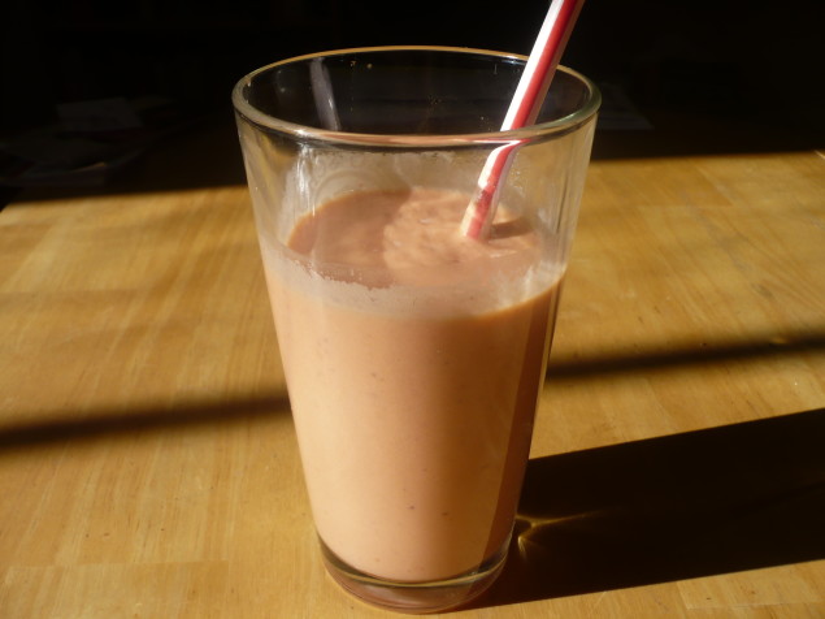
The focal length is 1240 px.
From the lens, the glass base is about 0.369 m away.
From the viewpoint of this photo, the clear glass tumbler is 0.314 m away.
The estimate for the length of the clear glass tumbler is 0.152 m.
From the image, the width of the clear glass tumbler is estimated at 0.078 m.
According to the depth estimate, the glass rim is 0.291 m from the camera.
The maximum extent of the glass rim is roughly 0.088 m.
